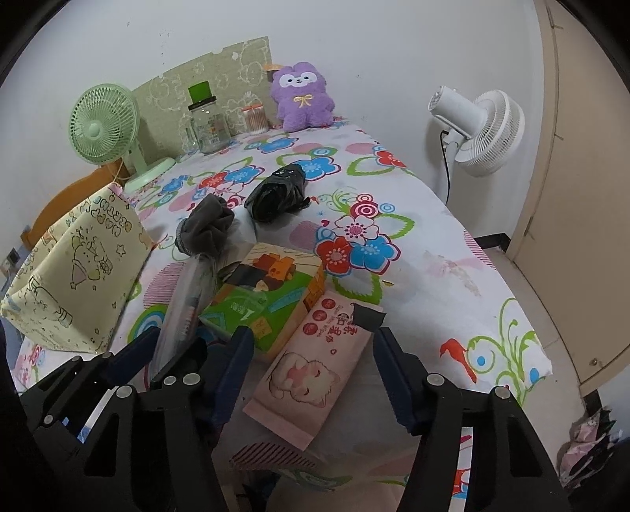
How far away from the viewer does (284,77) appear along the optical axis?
45.2 centimetres

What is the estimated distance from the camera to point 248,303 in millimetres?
138

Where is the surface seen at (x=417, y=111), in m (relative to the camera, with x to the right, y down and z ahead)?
(0.329, -0.497, 0.590)

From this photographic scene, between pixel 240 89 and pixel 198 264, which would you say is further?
pixel 240 89

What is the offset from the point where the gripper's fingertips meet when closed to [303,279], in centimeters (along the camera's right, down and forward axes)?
(-0.7, -3.1, 1.6)

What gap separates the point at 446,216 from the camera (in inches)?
7.87

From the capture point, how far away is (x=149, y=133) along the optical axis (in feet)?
1.756

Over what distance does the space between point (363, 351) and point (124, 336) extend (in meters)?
0.199

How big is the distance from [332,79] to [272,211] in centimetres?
57.8

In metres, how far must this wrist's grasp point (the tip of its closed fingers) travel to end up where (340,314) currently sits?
0.022

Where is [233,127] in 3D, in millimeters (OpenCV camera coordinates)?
(-231, -414, 587)

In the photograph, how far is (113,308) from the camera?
17.0 centimetres

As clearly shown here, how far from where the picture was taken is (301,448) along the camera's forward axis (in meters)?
0.091

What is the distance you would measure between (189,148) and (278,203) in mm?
621

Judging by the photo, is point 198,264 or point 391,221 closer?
point 198,264

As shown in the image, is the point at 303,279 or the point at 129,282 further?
the point at 129,282

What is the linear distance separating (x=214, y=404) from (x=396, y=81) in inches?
31.51

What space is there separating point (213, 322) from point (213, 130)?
20.48 inches

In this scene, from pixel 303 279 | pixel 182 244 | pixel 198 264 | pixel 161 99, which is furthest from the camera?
pixel 161 99

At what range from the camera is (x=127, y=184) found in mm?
499

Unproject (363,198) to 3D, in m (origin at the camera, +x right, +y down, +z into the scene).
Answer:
(0.052, -0.073, 0.237)

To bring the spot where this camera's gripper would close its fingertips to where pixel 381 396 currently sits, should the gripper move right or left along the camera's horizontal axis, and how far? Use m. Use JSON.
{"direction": "right", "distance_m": 0.034}

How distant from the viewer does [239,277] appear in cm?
15.5

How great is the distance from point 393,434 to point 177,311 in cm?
14.7

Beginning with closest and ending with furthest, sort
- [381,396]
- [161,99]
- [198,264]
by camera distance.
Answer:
1. [381,396]
2. [198,264]
3. [161,99]

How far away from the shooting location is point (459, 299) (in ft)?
0.456

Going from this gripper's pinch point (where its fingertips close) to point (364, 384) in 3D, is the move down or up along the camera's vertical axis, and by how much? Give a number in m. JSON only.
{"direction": "down", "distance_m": 0.024}
